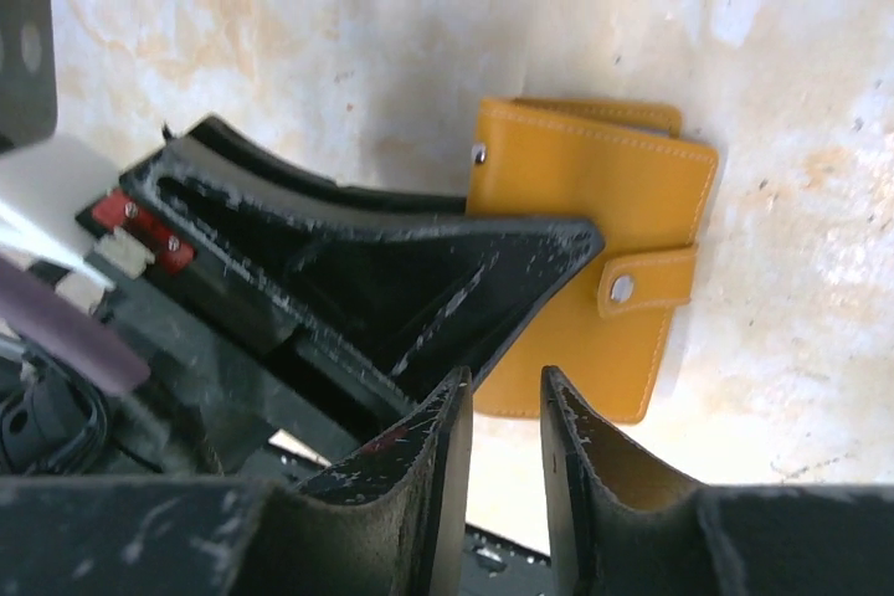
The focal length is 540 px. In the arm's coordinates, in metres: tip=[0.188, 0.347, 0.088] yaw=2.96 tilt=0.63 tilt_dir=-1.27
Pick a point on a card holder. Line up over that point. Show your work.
Card holder: at (584, 158)
Where the gripper would land: (567, 297)
Offset right in the picture ≈ 0.010 m
Offset up in the picture ≈ 0.056 m
Picture right, in the arm's axes = (cos(yaw), sin(yaw)) = (cos(2.96), sin(2.96)) = (-0.984, 0.181)
Picture up, in the arm's axes = (-sin(yaw), cos(yaw)) = (-0.181, -0.984)
Move = offset right · picture right + offset up · picture up = 0.010 · (-0.984, 0.181) + 0.056 · (-0.181, -0.984) = (-0.020, -0.053) m
Target = tip + move = (0.188, 0.347) + (-0.020, -0.053) = (0.168, 0.294) m
Length of the move = √((-0.020)² + (-0.053)²) = 0.057 m
Lined up already (within 0.02 m)? 0.057 ≥ 0.02, so no
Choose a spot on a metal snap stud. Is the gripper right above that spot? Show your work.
Metal snap stud: at (620, 292)
Where the gripper would land: (567, 297)
Offset right in the picture ≈ 0.023 m
Offset up in the picture ≈ 0.012 m
Picture right, in the arm's axes = (cos(yaw), sin(yaw)) = (cos(2.96), sin(2.96)) = (-0.984, 0.181)
Picture up, in the arm's axes = (-sin(yaw), cos(yaw)) = (-0.181, -0.984)
Move = offset right · picture right + offset up · picture up = 0.023 · (-0.984, 0.181) + 0.012 · (-0.181, -0.984) = (-0.025, -0.008) m
Target = tip + move = (0.188, 0.347) + (-0.025, -0.008) = (0.163, 0.339) m
Length of the move = √((-0.025)² + (-0.008)²) = 0.026 m
Lined up (within 0.02 m)? 0.026 ≥ 0.02, so no
